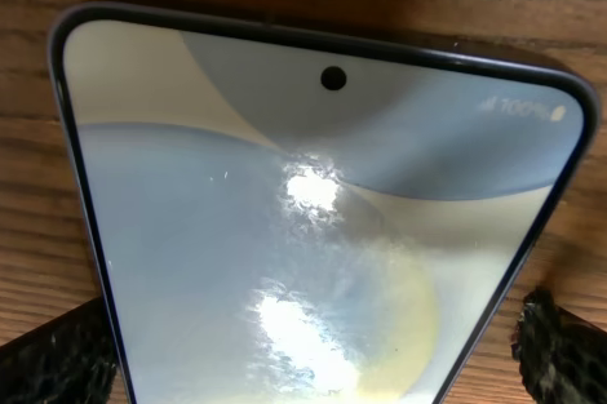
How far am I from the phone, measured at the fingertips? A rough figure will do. Roughly 4cm.
